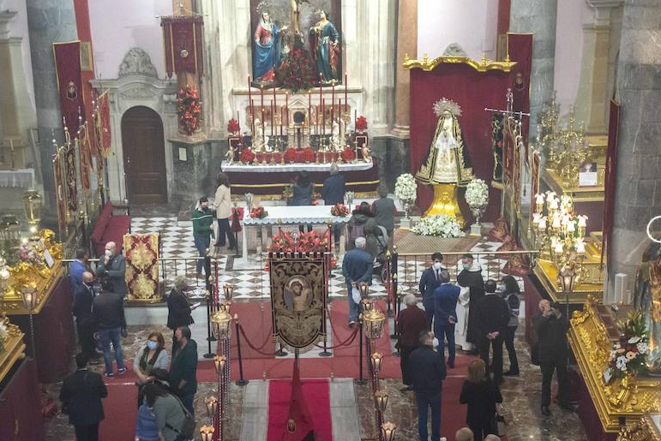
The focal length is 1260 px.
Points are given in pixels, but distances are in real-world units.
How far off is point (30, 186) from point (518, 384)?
37.2 feet

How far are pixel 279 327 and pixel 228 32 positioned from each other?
1053 centimetres

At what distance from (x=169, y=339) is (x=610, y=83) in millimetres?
10843

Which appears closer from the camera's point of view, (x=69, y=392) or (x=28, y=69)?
(x=69, y=392)

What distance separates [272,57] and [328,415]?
1101cm

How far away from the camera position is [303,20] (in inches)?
922

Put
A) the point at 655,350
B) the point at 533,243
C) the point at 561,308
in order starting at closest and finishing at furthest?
the point at 655,350 → the point at 561,308 → the point at 533,243

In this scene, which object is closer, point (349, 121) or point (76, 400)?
point (76, 400)

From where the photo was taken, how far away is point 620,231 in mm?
13910

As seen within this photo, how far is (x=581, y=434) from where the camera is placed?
13.3 metres

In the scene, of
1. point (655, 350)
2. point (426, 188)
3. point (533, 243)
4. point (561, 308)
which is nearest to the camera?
point (655, 350)

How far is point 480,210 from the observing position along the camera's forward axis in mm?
20947

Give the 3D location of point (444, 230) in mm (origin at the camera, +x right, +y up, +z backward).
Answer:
(1821, -166, -20131)

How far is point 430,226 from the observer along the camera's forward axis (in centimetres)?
2024

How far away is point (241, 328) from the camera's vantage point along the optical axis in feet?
50.6

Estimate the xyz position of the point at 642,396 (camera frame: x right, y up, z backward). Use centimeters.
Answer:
(292, -165, -1175)

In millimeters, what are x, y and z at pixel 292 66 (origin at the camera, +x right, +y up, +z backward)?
(-691, 2819, -23159)

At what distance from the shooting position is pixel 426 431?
12766 millimetres

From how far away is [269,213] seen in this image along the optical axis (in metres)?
20.0

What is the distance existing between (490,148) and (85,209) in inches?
272

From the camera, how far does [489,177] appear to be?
21.5 m

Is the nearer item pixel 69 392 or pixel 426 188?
pixel 69 392

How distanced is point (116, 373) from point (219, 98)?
922cm
